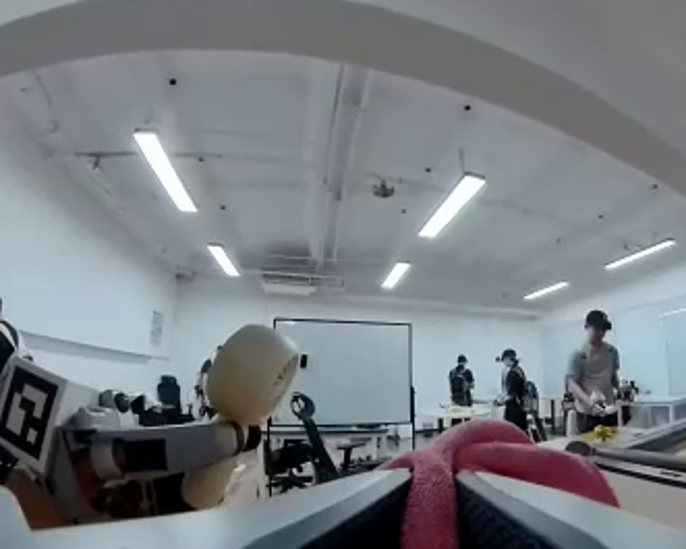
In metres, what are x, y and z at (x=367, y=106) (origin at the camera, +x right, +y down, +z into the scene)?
(0.174, -1.639, 2.969)

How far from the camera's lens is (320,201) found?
14.021 feet

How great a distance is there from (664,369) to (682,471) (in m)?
5.284

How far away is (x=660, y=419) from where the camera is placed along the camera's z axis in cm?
274.2

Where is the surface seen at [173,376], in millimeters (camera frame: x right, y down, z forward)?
(-3303, 1790, 5743)

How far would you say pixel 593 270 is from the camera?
16.333ft

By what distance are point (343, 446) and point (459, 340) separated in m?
4.003

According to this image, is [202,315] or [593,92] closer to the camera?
[593,92]

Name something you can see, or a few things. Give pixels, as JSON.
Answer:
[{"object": "fan", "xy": [249, 382]}]

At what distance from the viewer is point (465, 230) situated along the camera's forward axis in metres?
4.933

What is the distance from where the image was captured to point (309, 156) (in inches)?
139.77

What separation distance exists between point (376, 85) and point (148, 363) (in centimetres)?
555.3

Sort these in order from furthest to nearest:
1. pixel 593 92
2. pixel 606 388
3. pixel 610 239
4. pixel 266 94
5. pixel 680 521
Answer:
pixel 610 239, pixel 266 94, pixel 606 388, pixel 593 92, pixel 680 521

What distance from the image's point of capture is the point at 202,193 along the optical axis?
4271 mm

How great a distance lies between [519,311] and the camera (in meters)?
5.882

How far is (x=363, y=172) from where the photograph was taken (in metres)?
3.644

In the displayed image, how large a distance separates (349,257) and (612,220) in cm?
475.7

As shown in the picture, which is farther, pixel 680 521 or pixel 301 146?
pixel 301 146
